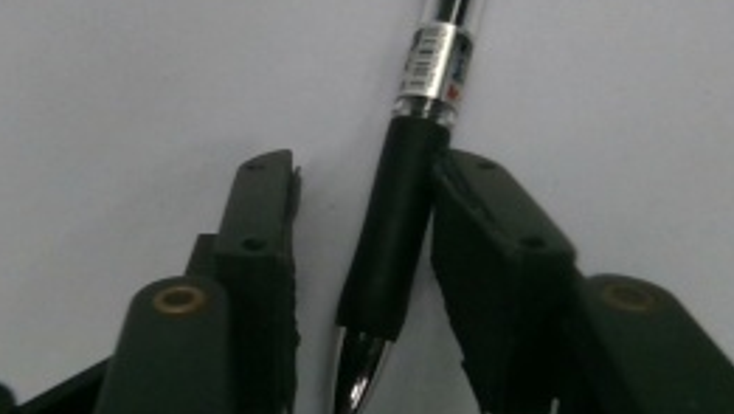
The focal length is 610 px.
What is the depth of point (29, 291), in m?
0.109
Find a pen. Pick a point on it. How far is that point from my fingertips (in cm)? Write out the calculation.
Where the fingertips would meet: at (356, 201), depth ≈ 11.2 cm
Pen: at (364, 319), depth ≈ 10.4 cm
Ahead = object depth − fingertip depth = 10.4 − 11.2 = -0.8 cm
Right of the fingertips ≈ 0.1 cm
Down from the fingertips ≈ 2.0 cm
Straight-line distance = √(ahead² + right² + down²) = √((-0.8)² + 0.1² + 2.0²) = 2.2 cm
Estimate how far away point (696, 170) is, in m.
0.117
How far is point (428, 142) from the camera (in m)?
0.099
